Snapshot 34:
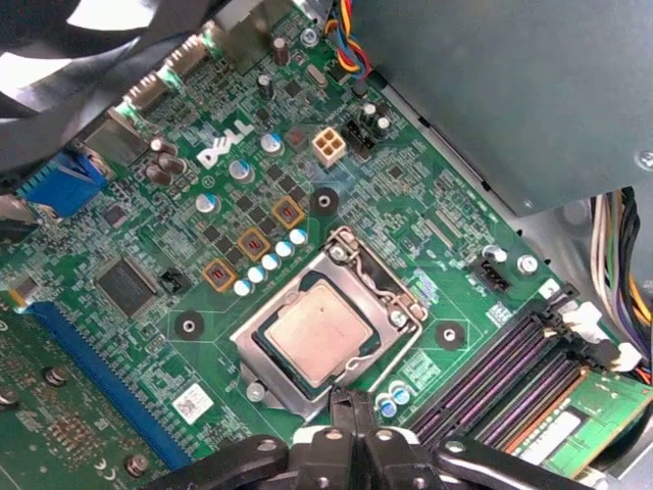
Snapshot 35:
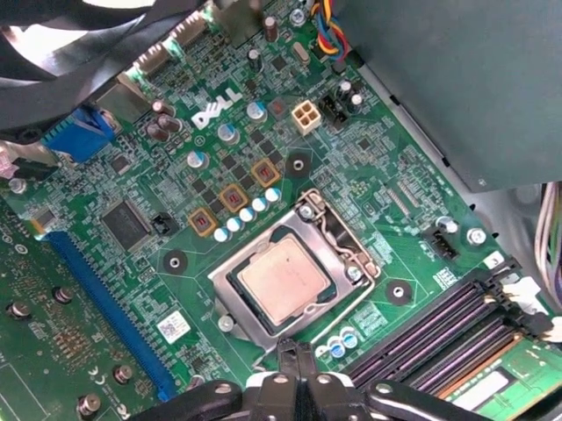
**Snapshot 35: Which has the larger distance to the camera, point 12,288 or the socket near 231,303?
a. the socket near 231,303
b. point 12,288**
a.

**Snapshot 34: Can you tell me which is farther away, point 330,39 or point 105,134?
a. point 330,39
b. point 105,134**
a.

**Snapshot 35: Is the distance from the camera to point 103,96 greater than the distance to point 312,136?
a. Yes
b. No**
b.

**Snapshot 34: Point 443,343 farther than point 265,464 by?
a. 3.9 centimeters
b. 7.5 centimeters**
b.

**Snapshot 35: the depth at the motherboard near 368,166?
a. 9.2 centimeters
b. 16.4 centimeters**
b.

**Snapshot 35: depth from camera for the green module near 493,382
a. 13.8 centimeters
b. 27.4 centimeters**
a.

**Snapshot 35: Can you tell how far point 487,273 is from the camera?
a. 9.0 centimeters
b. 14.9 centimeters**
b.

